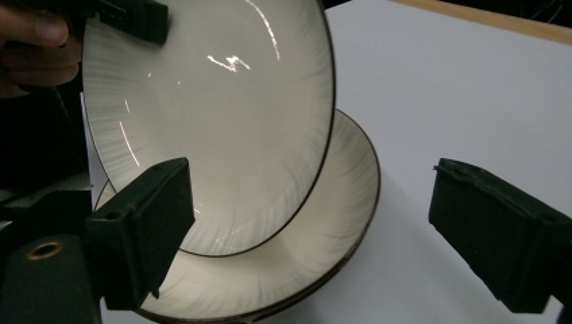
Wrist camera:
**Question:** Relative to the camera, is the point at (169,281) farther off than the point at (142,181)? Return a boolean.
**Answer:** True

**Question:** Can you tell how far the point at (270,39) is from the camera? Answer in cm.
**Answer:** 15.4

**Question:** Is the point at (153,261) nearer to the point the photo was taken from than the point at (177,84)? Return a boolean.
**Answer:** True

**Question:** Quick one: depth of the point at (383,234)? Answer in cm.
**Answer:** 18.6

